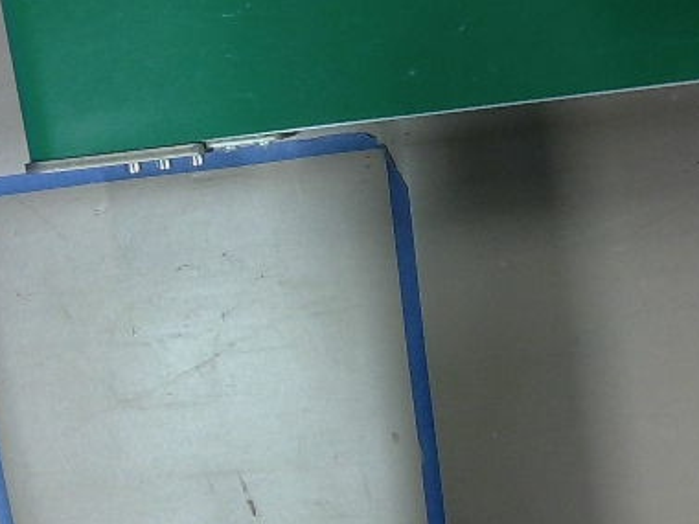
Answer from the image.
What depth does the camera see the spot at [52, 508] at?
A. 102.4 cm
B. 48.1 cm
B.
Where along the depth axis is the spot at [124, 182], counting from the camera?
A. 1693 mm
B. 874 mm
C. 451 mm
C.
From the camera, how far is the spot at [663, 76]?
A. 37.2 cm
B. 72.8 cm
A.
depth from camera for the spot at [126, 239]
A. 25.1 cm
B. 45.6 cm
B.
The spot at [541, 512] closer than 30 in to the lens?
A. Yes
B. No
A.
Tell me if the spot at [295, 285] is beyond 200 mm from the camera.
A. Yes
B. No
A.
